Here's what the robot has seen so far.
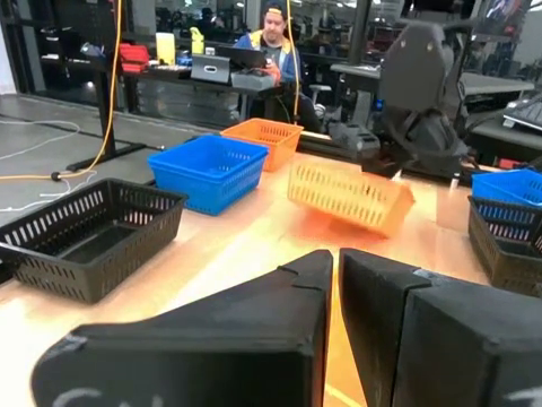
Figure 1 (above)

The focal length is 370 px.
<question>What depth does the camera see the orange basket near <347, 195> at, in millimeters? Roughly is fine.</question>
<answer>452</answer>
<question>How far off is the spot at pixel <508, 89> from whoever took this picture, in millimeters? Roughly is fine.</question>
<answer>1110</answer>
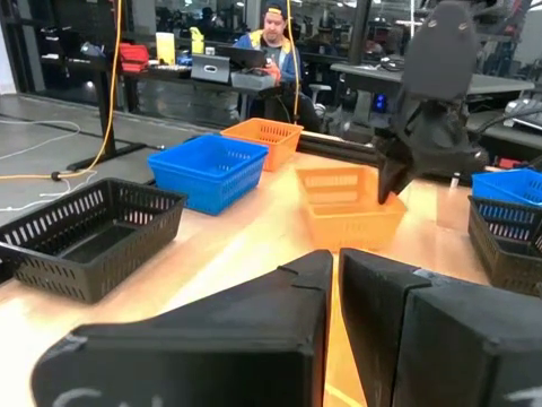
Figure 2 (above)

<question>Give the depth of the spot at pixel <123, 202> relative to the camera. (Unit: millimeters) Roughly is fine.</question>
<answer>479</answer>
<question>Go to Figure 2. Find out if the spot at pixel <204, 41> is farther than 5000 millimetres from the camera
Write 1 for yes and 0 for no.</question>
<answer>0</answer>
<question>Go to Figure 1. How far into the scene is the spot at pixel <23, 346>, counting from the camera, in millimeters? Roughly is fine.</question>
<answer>297</answer>
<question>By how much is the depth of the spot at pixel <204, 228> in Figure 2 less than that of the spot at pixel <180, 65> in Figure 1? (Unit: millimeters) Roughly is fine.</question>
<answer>1859</answer>
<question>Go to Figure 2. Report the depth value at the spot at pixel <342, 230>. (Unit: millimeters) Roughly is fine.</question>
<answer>443</answer>
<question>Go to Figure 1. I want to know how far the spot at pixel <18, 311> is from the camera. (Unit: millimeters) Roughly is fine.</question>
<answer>334</answer>
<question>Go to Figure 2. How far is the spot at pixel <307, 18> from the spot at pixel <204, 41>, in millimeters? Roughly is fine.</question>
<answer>884</answer>
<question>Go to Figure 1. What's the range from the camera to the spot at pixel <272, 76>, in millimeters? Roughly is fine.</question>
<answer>2069</answer>
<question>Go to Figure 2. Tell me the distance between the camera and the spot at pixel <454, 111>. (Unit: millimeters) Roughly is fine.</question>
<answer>376</answer>
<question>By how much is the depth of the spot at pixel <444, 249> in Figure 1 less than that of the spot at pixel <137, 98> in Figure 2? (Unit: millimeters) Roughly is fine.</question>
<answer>3397</answer>
